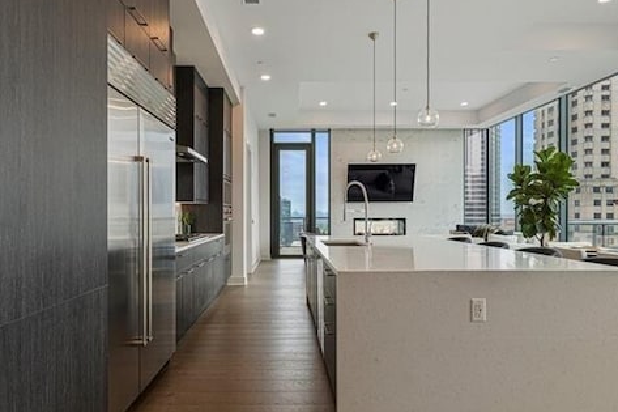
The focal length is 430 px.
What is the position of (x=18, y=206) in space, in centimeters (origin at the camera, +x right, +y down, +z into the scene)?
(-89, 0, 127)

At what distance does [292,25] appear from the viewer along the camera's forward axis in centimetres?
473

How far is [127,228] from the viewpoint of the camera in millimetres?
2309

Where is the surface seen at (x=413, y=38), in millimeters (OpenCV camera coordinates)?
(1230, -1976, 5144)

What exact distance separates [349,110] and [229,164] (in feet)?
14.4

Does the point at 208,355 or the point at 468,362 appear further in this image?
the point at 208,355

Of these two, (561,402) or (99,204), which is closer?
(99,204)

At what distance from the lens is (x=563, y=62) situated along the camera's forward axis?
19.3ft

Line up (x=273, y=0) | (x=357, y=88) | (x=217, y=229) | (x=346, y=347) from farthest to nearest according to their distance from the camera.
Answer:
(x=357, y=88), (x=217, y=229), (x=273, y=0), (x=346, y=347)

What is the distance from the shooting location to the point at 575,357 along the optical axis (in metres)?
2.25

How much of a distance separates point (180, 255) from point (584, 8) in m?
5.08

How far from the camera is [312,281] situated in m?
4.56

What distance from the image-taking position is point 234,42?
515cm

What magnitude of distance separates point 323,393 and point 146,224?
1571 millimetres

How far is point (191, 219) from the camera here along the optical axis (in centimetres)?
595

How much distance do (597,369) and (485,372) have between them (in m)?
0.58

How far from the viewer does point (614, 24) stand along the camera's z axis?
210 inches

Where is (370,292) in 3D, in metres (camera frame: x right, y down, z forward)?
(0.31, 0.44, 2.22)

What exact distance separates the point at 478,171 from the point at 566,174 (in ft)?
20.2

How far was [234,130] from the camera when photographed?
7.00 meters

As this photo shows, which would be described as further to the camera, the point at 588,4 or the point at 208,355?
the point at 588,4

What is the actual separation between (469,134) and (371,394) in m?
9.82

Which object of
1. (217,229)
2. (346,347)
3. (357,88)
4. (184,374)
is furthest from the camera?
(357,88)
